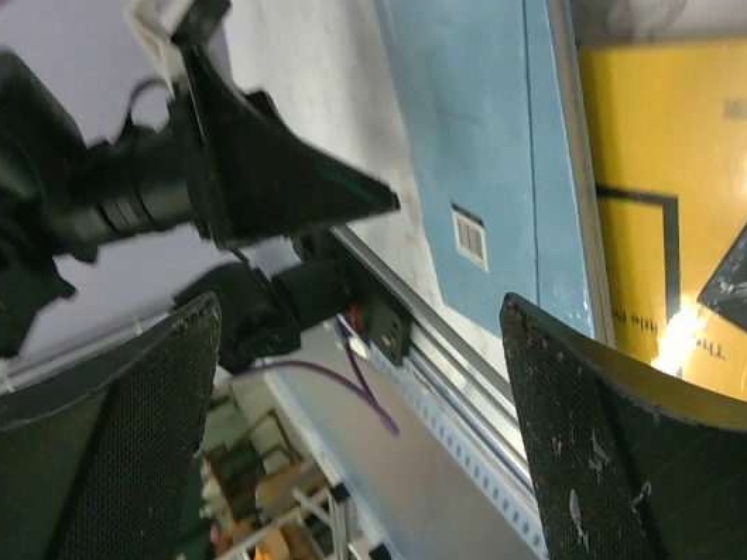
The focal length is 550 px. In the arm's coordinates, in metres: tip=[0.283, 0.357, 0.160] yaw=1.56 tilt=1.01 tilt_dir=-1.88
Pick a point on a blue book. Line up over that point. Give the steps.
Blue book: at (475, 127)
Where the gripper would land: (649, 169)
Gap right in the picture ≈ -0.082 m
Gap up in the picture ≈ -0.011 m, after correcting for the viewing angle (in raw pixels, the point is above the landing spot)
Picture right, in the arm's axes = (cos(yaw), sin(yaw)) = (cos(1.56), sin(1.56)) = (0.011, 1.000)
Picture up, in the arm's axes = (-sin(yaw), cos(yaw)) = (-1.000, 0.011)
Move = gap right * picture right + gap up * picture up = -0.082 * (0.011, 1.000) + (-0.011) * (-1.000, 0.011) = (0.010, -0.082) m
Goal = tip + move = (0.283, 0.357) + (0.010, -0.082) = (0.293, 0.275) m
Length of the move = sqrt(0.010^2 + (-0.082)^2) = 0.083 m
Lined up already (within 0.02 m)? 0.083 >= 0.02, so no
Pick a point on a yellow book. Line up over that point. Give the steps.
Yellow book: at (708, 155)
Where the gripper would land: (649, 169)
Gap right in the picture ≈ 0.018 m
Gap up in the picture ≈ 0.014 m
Picture right, in the arm's axes = (cos(yaw), sin(yaw)) = (cos(1.56), sin(1.56)) = (0.011, 1.000)
Picture up, in the arm's axes = (-sin(yaw), cos(yaw)) = (-1.000, 0.011)
Move = gap right * picture right + gap up * picture up = 0.018 * (0.011, 1.000) + 0.014 * (-1.000, 0.011) = (-0.014, 0.018) m
Goal = tip + move = (0.283, 0.357) + (-0.014, 0.018) = (0.269, 0.375) m
Length of the move = sqrt((-0.014)^2 + 0.018^2) = 0.023 m
Lined up already (within 0.02 m)? 0.023 >= 0.02, so no
